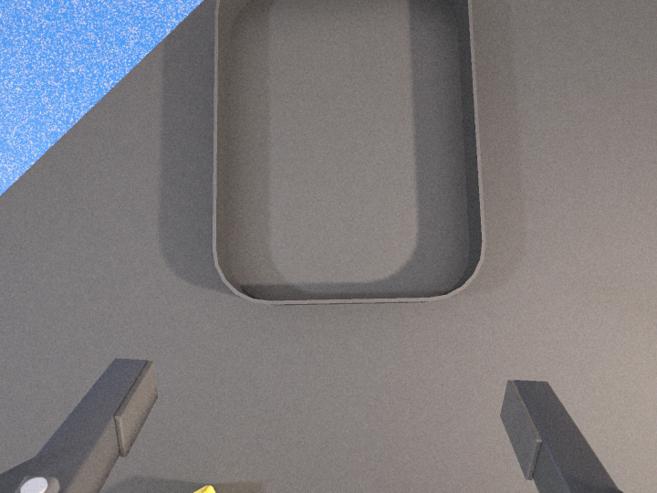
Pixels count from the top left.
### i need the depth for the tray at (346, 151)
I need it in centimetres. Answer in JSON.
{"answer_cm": 37.1}

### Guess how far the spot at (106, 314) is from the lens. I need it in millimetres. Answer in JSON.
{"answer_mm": 366}

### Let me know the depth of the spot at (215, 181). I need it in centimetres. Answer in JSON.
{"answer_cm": 33.7}

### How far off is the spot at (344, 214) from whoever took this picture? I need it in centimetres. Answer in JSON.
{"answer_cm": 36.5}

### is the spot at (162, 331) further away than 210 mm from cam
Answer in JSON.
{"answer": true}

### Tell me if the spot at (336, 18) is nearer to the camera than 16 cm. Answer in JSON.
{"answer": false}

